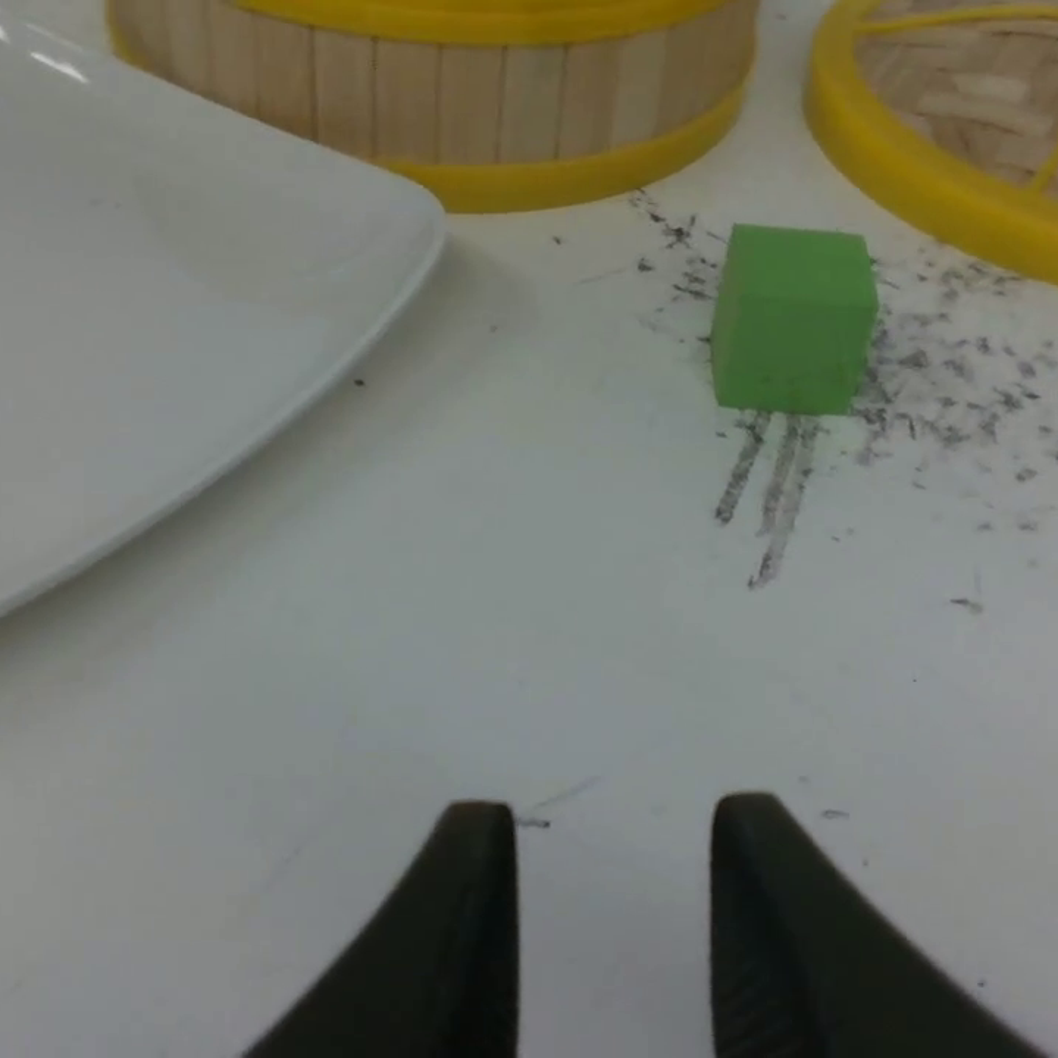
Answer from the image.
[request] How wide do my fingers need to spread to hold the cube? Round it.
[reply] about 0.04 m
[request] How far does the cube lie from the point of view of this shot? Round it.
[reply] about 0.33 m
